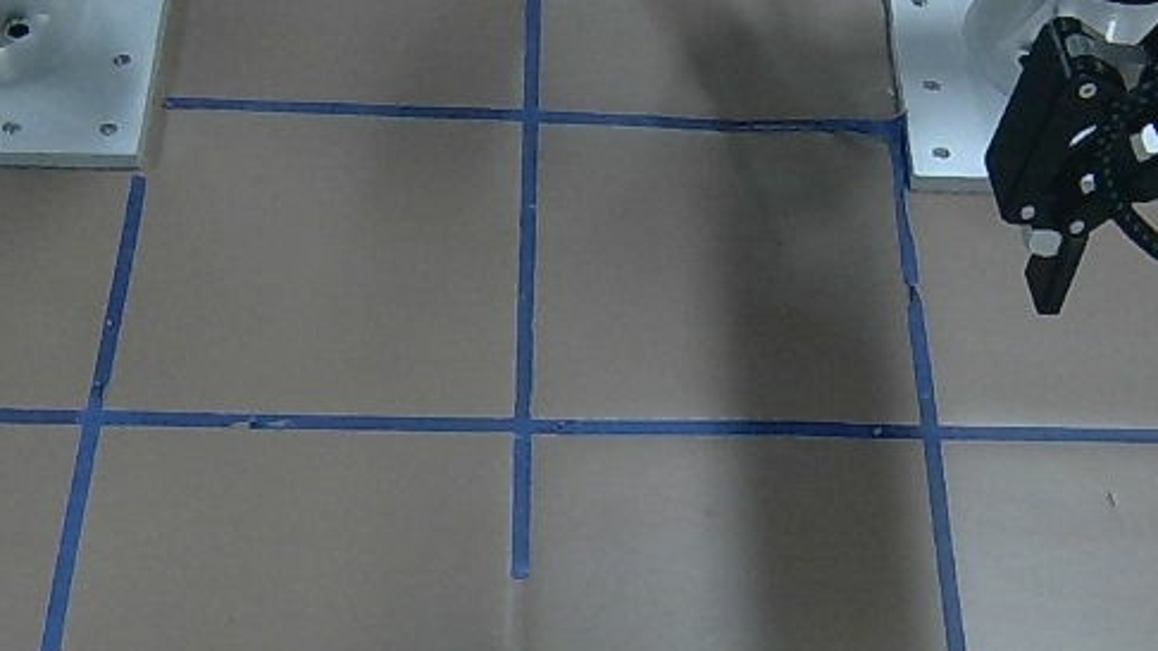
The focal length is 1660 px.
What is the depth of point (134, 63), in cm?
108.8
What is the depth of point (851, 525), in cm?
94.8
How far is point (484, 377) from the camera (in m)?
0.99
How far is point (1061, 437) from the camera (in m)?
0.99
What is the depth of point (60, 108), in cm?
105.8
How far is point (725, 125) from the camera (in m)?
1.09
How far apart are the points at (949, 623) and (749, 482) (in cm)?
14.0
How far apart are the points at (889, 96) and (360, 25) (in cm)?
36.3
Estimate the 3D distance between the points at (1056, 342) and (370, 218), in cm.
43.4
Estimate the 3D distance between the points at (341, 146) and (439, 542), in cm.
30.3
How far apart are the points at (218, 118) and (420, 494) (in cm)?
32.3
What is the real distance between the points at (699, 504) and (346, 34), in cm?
43.7
